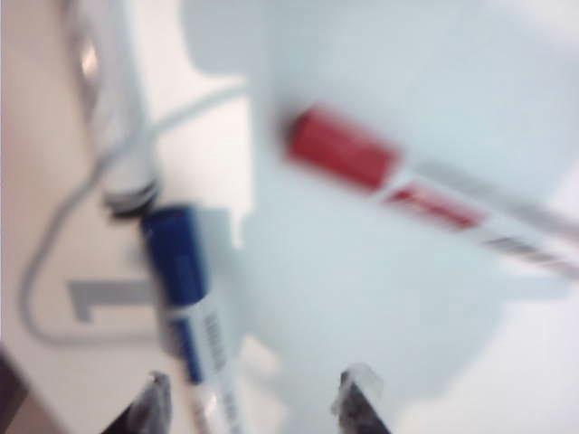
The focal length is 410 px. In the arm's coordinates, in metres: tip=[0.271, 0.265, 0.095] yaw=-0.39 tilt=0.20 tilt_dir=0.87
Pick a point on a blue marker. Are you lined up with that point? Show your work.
Blue marker: pixel (186, 299)
Spot straight below the gripper: (263, 259)
Offset right in the image ≈ -0.027 m
Offset up in the image ≈ -0.011 m
Image right, in the arm's axes = (cos(yaw), sin(yaw)) = (cos(-0.39), sin(-0.39)) = (0.925, -0.380)
Image up, in the arm's axes = (-sin(yaw), cos(yaw)) = (0.380, 0.925)
Move = offset right * image right + offset up * image up = -0.027 * (0.925, -0.380) + (-0.011) * (0.380, 0.925) = (-0.029, 0.000) m
Target = tip + move = (0.271, 0.265) + (-0.029, 0.000) = (0.242, 0.265) m
Distance to move = sqrt((-0.029)^2 + 0.000^2) = 0.029 m
Lined up (within 0.02 m)? 0.029 >= 0.02, so no
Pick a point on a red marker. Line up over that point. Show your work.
Red marker: pixel (363, 162)
Spot straight below the gripper: (263, 259)
Offset right in the image ≈ 0.031 m
Offset up in the image ≈ 0.041 m
Image right, in the arm's axes = (cos(yaw), sin(yaw)) = (cos(-0.39), sin(-0.39)) = (0.925, -0.380)
Image up, in the arm's axes = (-sin(yaw), cos(yaw)) = (0.380, 0.925)
Move = offset right * image right + offset up * image up = 0.031 * (0.925, -0.380) + 0.041 * (0.380, 0.925) = (0.044, 0.026) m
Target = tip + move = (0.271, 0.265) + (0.044, 0.026) = (0.315, 0.291) m
Distance to move = sqrt(0.044^2 + 0.026^2) = 0.051 m
Lined up before moving (within 0.02 m)? 0.051 >= 0.02, so no
